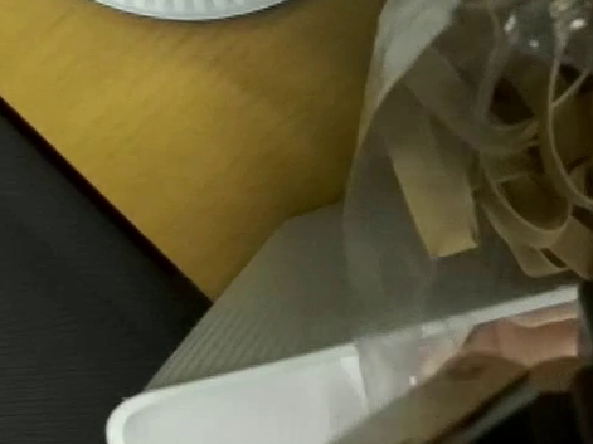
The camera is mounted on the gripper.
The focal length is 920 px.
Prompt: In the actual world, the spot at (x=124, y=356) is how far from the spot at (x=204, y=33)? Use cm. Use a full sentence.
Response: The real-world distance between the spot at (x=124, y=356) and the spot at (x=204, y=33) is approximately 18.2 centimeters.

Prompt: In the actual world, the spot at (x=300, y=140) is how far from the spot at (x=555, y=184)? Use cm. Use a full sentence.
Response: The real-world distance between the spot at (x=300, y=140) and the spot at (x=555, y=184) is approximately 23.3 centimeters.

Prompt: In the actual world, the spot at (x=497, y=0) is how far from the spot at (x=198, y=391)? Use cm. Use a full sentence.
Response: The real-world distance between the spot at (x=497, y=0) and the spot at (x=198, y=391) is approximately 17.0 centimeters.

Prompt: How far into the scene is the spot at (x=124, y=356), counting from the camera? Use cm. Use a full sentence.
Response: Seen from the camera, the spot at (x=124, y=356) lies at a depth of 52.3 centimeters.

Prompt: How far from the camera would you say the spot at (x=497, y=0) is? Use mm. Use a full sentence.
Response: From where the picture was taken, the spot at (x=497, y=0) is about 231 millimeters away.

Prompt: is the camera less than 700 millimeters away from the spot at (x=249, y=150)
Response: yes

